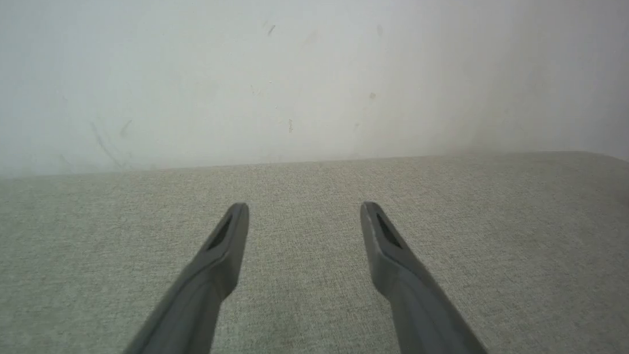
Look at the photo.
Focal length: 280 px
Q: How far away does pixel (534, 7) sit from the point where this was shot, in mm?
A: It's roughly 421 mm from the lens.
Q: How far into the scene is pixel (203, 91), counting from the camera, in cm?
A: Its depth is about 37.9 cm.
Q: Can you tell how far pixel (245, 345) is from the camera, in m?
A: It's about 0.140 m away.
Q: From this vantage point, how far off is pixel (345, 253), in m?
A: Its depth is about 0.190 m.
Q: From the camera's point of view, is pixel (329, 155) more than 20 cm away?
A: Yes.
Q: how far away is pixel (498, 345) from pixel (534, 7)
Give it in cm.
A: approx 51.3 cm
